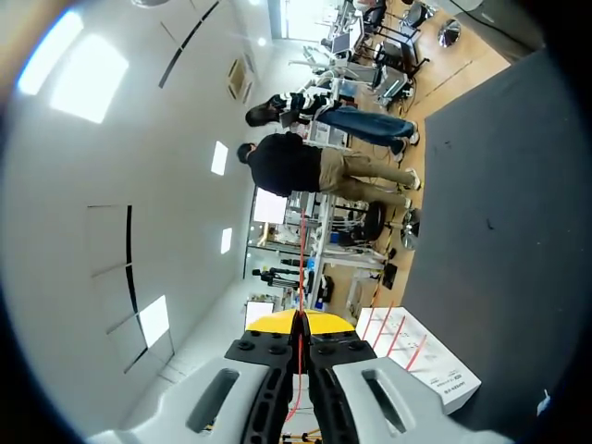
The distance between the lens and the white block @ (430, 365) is 175 millimetres.
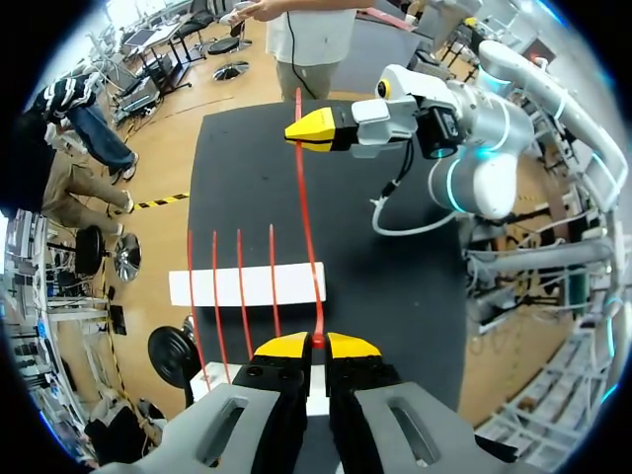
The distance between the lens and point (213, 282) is 307 millimetres.
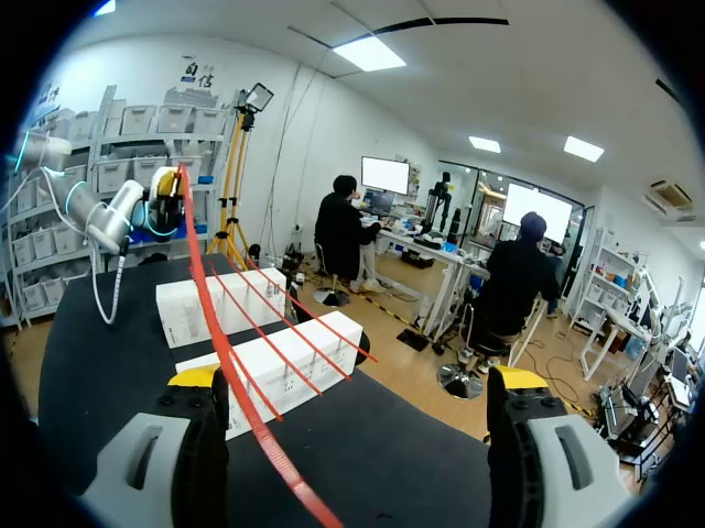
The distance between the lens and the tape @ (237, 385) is 77 millimetres.
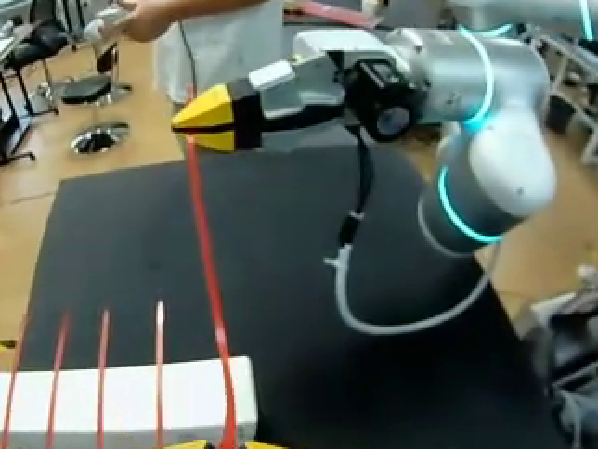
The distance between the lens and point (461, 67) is 327 millimetres.
